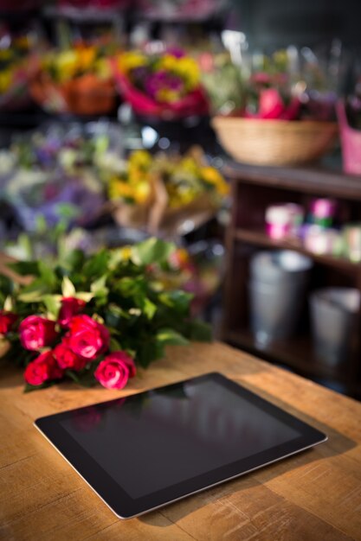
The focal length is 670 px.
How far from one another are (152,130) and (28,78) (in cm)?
66

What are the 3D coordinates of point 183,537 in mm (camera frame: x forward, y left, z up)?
(811, -3, -325)

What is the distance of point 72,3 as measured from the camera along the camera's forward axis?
12.1ft

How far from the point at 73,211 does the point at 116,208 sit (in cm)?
19

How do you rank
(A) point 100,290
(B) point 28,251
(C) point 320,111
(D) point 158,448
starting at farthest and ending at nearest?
(C) point 320,111 → (B) point 28,251 → (A) point 100,290 → (D) point 158,448

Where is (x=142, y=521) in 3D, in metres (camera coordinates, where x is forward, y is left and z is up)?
(0.84, 0.05, -0.32)

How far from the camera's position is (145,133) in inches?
130

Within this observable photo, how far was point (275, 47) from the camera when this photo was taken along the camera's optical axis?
10.8 feet

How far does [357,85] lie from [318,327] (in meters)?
0.92

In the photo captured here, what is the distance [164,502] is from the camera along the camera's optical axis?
2.81 feet

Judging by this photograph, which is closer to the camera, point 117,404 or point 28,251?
point 117,404

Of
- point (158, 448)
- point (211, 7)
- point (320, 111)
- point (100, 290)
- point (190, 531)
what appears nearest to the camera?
point (190, 531)

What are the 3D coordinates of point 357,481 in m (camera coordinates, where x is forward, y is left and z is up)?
(0.95, -0.25, -0.30)

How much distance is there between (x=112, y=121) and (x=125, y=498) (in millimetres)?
2797

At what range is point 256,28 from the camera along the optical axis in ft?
11.0

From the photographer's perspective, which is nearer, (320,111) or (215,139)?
(320,111)

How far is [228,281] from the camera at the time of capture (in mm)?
2799

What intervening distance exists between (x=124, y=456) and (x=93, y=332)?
0.93 ft

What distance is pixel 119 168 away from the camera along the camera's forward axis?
8.70 feet

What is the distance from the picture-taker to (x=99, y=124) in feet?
10.9

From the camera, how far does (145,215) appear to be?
103 inches

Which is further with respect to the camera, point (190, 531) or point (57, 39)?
point (57, 39)

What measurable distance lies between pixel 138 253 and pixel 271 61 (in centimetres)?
135
